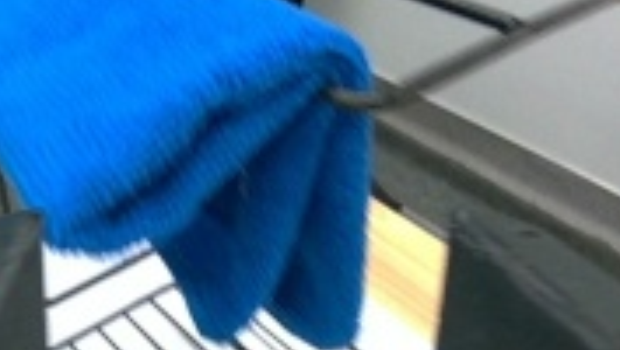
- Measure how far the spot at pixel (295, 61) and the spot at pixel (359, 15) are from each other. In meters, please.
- 1.65 m
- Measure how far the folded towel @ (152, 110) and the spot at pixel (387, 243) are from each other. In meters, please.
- 0.42 m
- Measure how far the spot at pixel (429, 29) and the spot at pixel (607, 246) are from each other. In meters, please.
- 0.55 m
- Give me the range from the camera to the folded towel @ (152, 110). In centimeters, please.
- 15 cm
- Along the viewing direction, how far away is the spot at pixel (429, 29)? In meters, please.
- 1.66 m
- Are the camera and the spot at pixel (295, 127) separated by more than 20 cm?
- No
